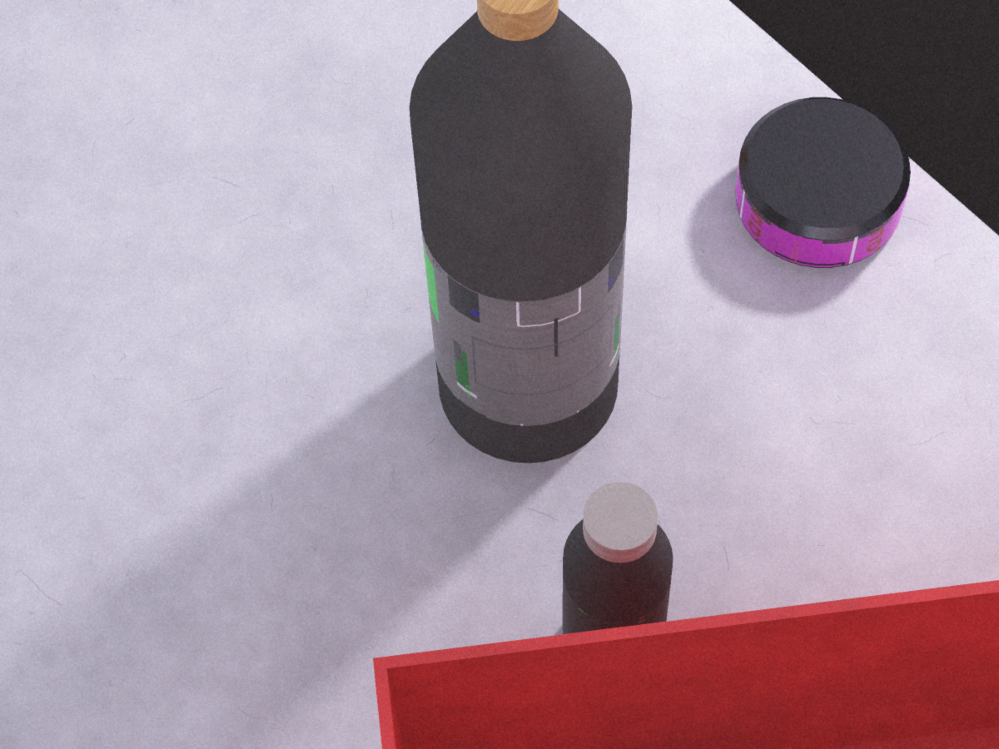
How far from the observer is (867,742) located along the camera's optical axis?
963 millimetres

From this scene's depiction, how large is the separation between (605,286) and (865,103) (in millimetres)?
950

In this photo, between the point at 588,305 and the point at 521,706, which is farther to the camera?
the point at 588,305

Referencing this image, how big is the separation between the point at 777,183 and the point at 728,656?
306 mm

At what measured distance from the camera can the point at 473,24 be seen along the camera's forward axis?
2.649 ft

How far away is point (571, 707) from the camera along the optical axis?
2.863 feet

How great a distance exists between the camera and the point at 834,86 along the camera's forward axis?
1.837m

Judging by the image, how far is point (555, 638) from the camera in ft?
2.664

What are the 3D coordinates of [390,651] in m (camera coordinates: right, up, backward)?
(-0.050, -0.127, -0.992)

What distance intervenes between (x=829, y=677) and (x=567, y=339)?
0.600 ft

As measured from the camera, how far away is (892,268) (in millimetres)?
1081

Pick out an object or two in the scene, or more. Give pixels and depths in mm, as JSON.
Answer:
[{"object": "can", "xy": [822, 181], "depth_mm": 1065}]

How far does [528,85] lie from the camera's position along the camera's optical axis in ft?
2.635

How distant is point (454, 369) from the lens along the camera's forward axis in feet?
3.224

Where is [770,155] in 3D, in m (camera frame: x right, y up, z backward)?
(0.135, 0.109, -1.073)

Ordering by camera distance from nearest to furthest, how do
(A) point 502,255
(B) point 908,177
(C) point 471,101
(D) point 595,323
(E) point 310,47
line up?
(C) point 471,101, (A) point 502,255, (D) point 595,323, (B) point 908,177, (E) point 310,47

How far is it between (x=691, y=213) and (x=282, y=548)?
0.891ft

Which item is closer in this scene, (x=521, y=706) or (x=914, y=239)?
(x=521, y=706)
